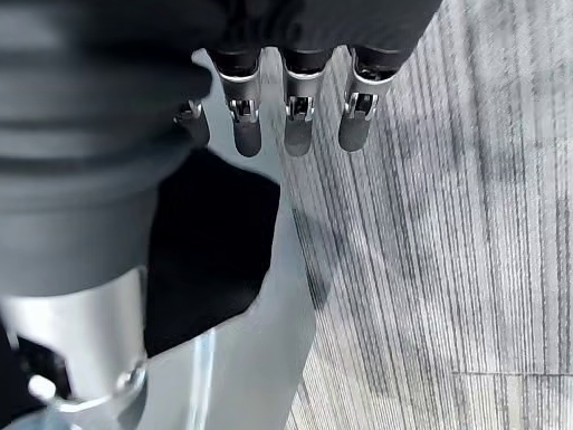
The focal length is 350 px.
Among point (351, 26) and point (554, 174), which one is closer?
point (351, 26)

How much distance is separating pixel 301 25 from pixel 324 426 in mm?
574

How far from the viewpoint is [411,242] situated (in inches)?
14.50

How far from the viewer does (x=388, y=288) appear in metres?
0.40

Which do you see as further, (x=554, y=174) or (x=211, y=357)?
(x=554, y=174)

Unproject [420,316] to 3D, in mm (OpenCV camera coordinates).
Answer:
(153, 117, 398)

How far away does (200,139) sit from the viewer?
150mm

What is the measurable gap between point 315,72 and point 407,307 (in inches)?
13.31

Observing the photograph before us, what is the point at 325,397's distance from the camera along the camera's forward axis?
49.6 centimetres

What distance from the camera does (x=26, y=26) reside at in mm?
40

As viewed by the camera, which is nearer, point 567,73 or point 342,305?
point 567,73

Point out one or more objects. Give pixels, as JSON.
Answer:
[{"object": "dark cloth", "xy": [209, 241]}]

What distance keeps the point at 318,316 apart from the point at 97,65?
431mm

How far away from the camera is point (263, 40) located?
0.08 m

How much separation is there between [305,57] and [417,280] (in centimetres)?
32.4

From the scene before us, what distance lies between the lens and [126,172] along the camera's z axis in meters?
0.05

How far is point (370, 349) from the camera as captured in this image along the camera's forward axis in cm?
43.9

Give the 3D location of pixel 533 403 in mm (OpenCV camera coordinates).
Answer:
(283, 217, 397)
